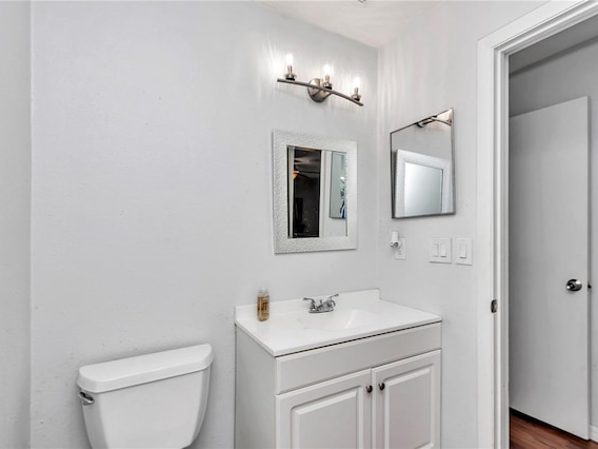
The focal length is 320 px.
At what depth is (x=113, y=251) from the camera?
1363 mm

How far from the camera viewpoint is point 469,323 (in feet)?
4.89

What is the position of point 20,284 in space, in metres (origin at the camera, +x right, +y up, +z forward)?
(-0.95, -0.20, 1.12)

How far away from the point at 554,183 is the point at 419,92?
3.51 ft

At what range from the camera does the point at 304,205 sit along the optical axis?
1.77 meters

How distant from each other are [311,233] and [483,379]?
1059mm

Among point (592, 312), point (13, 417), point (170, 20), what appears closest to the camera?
point (13, 417)

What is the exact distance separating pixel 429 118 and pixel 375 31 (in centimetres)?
65

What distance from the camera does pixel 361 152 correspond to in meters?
1.98

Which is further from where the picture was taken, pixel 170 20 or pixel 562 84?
pixel 562 84

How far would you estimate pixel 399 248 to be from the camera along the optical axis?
73.7 inches

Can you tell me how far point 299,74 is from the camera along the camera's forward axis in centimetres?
179

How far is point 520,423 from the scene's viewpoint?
2065 mm

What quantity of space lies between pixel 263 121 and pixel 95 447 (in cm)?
155

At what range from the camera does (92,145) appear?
4.37ft

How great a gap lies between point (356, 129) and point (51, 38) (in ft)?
4.86

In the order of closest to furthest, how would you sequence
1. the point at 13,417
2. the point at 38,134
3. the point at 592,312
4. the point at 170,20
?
the point at 13,417, the point at 38,134, the point at 170,20, the point at 592,312

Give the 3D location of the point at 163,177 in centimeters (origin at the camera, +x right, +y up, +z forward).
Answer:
(-60, 21, 146)

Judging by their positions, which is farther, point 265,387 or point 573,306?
point 573,306

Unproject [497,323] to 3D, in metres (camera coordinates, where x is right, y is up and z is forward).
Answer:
(0.88, -0.44, 1.41)

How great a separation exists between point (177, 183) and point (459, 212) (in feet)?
4.38

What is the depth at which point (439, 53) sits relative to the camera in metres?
1.65

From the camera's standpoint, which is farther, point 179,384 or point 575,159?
point 575,159
